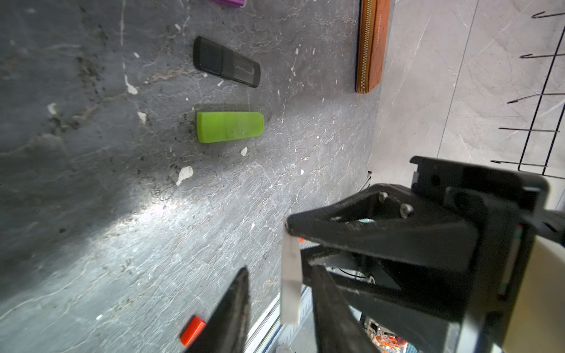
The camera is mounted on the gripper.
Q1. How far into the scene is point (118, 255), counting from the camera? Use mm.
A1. 102 mm

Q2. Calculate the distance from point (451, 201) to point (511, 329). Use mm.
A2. 54 mm

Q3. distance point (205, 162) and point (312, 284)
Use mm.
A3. 97 mm

